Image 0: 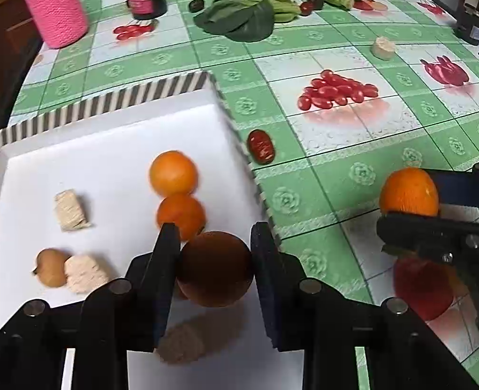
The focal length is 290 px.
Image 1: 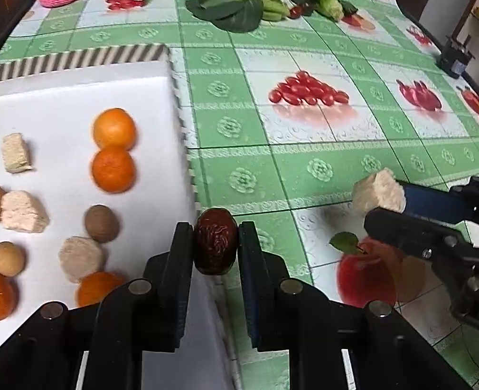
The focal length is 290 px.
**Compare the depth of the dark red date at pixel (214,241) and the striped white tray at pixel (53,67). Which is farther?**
Depth comparison of the dark red date at pixel (214,241) and the striped white tray at pixel (53,67): the farther is the striped white tray.

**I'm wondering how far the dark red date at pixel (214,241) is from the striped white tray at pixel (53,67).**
The striped white tray at pixel (53,67) and the dark red date at pixel (214,241) are 22.1 cm apart.

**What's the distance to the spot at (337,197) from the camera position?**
The camera sees the spot at (337,197) at a depth of 22.6 cm.

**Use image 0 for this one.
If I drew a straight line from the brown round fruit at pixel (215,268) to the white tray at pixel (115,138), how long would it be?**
From the brown round fruit at pixel (215,268) to the white tray at pixel (115,138) it is 18.3 cm.

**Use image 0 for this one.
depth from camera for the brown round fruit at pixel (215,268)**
Judging by eye, the brown round fruit at pixel (215,268) is 10.3 cm from the camera.

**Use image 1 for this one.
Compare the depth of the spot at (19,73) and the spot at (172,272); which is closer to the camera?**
Between the spot at (19,73) and the spot at (172,272), the one more in the foreground is the spot at (172,272).

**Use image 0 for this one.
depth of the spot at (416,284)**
Seen from the camera, the spot at (416,284) lies at a depth of 17.1 cm.

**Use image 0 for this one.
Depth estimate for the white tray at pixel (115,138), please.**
The distance from the camera to the white tray at pixel (115,138) comes out to 23.7 cm.

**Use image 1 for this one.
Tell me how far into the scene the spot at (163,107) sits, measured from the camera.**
Along the camera's viewing axis, the spot at (163,107) is 23.5 cm out.

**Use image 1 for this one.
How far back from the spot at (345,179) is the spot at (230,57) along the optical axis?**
The spot at (230,57) sits deeper in the scene than the spot at (345,179), by 5.4 cm.

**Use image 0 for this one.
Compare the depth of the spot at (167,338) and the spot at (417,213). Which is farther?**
Comparing the spot at (167,338) with the spot at (417,213), the object at greater depth is the spot at (167,338).

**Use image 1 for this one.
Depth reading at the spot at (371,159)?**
Looking through the camera, the spot at (371,159) is about 25.6 cm away.

